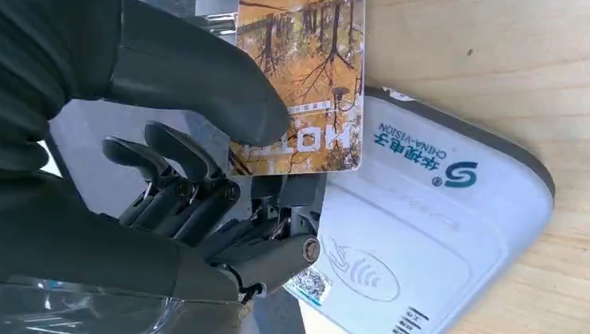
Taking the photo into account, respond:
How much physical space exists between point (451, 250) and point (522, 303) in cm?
5.6

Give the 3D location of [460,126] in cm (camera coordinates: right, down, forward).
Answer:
(5.9, -1.4, 12.4)

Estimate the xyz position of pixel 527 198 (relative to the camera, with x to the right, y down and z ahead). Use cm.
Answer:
(7.6, 1.0, 11.3)

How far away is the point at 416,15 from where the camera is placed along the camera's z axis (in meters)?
0.133

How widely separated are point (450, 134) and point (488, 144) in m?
0.012

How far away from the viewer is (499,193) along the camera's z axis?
0.380ft

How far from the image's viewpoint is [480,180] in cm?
11.7

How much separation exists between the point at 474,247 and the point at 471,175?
28 mm

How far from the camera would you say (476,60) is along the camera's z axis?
0.419ft

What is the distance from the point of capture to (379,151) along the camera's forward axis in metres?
0.134

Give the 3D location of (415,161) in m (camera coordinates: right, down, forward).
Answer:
(0.044, -0.002, 0.127)

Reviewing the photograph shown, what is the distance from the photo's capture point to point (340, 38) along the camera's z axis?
0.434 feet

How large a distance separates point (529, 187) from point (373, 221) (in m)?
0.057

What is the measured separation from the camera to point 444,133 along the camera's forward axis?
0.120 meters

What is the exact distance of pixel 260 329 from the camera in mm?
1862

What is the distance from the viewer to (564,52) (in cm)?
11.3

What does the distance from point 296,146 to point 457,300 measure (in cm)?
8.9

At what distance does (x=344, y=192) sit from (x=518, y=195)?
0.205 feet
